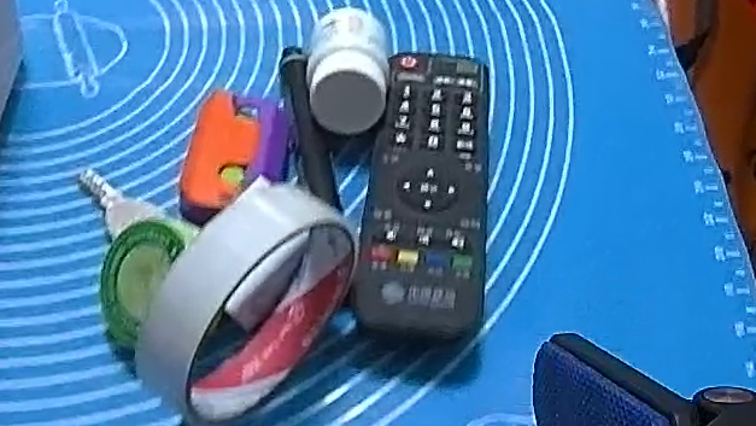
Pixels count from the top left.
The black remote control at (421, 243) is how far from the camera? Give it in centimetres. 34.2 cm
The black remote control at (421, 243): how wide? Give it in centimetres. 4.8 cm
